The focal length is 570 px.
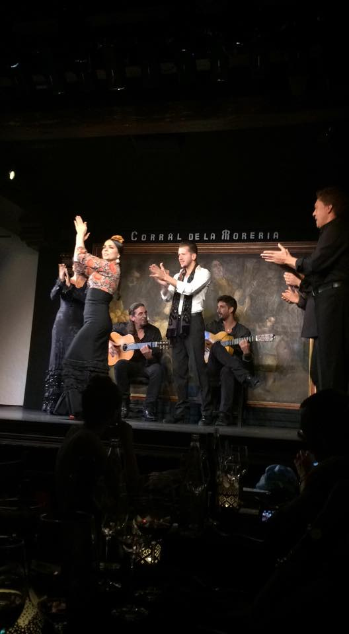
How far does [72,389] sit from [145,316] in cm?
217

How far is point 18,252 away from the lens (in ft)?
29.9

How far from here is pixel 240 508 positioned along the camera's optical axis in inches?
78.2

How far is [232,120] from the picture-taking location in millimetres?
4066

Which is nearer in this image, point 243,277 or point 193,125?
point 193,125

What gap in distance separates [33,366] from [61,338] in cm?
115

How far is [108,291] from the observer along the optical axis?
527 centimetres

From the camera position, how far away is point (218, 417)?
21.5ft

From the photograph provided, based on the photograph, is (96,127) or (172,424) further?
(172,424)

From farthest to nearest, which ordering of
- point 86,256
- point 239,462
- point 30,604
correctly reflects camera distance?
point 86,256 > point 239,462 > point 30,604

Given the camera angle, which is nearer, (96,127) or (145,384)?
(96,127)

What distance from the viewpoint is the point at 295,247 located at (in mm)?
7574

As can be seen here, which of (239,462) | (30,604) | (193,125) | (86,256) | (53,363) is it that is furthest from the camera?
(53,363)

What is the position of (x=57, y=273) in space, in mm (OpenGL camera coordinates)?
(-1705, 629, -8219)

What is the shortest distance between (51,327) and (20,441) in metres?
3.77

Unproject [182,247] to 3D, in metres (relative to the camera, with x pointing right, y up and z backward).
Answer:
(0.08, 0.76, -6.18)

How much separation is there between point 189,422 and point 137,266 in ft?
8.01

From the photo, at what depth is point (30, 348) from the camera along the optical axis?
814 cm

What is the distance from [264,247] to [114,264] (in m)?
3.05

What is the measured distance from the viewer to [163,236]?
8094 millimetres

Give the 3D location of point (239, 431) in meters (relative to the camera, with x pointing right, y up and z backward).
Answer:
(0.59, -1.05, -5.16)

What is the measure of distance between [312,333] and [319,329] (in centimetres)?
56

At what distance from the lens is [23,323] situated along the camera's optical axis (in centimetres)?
897
